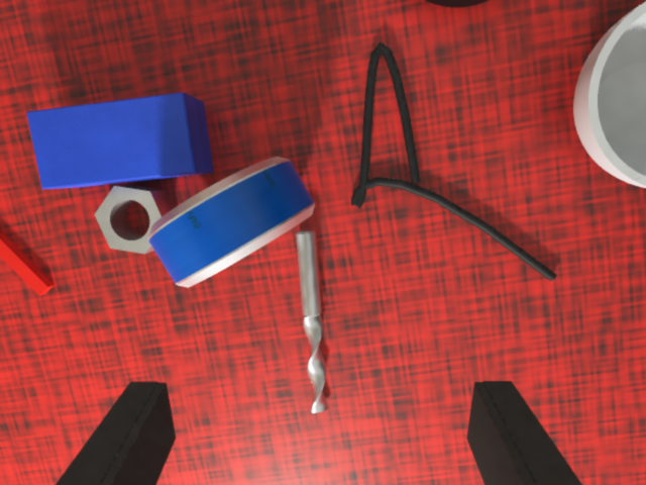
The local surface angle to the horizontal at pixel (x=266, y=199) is 42°.
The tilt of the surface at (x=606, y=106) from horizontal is 0°.
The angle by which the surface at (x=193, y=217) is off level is 5°.
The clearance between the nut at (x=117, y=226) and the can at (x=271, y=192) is 0.01 meters.
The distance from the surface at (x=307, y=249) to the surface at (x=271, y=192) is 0.07 meters.
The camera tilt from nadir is 10°.
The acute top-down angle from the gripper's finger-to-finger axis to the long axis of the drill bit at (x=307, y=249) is 86°.
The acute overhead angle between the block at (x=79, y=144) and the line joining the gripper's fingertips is 5°.
